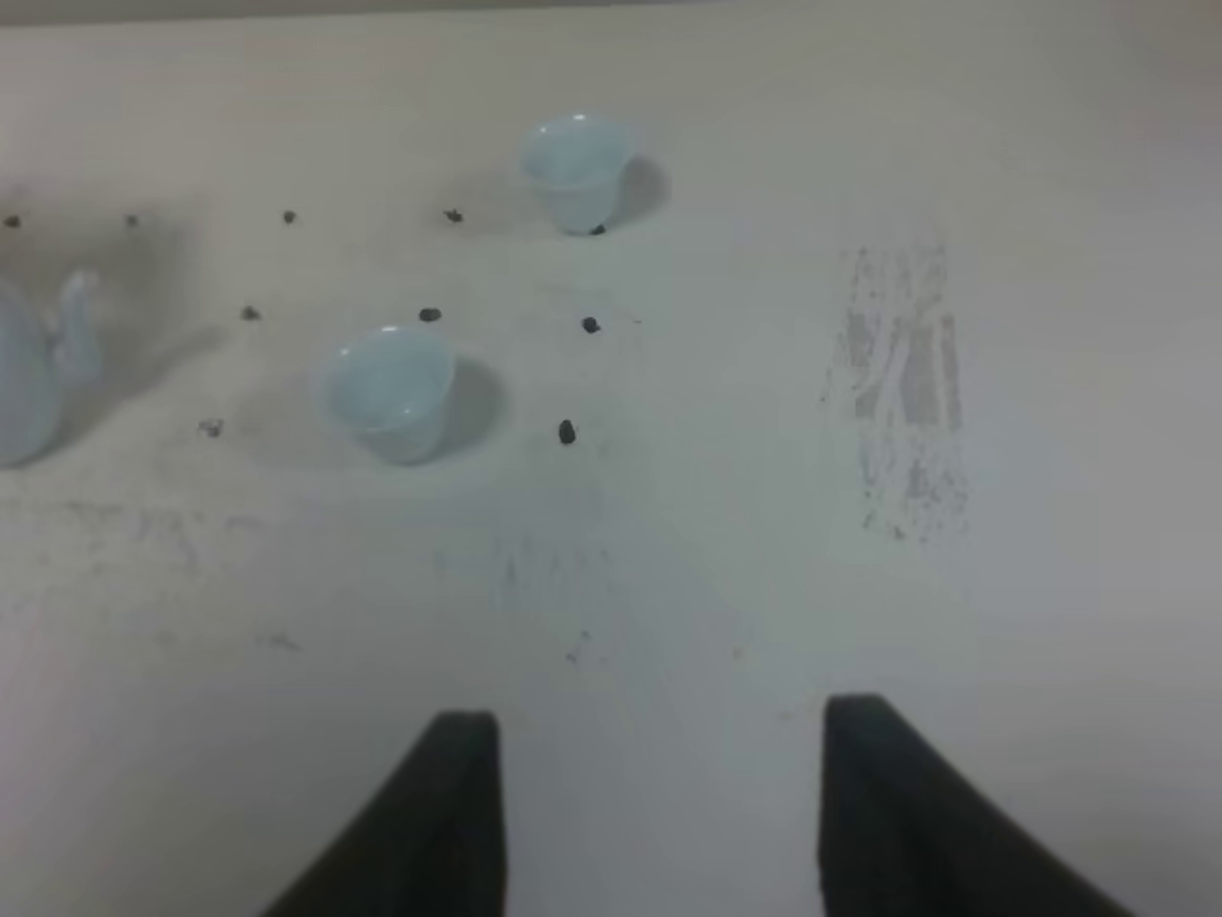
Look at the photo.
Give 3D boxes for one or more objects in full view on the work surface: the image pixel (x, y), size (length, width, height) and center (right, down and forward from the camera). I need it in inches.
light blue cup: [388, 388], [2.1, 1.9, 1.6], [-3.4, -0.8, 18.8] in

